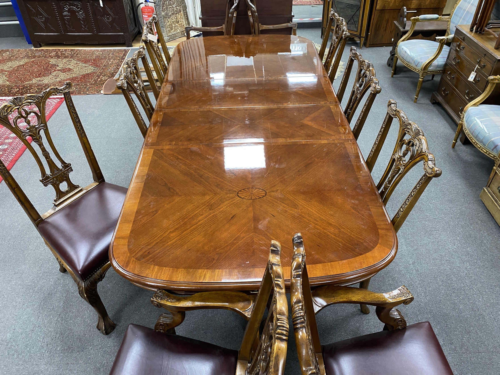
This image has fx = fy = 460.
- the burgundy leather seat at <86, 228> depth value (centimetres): 236
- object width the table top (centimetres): 127
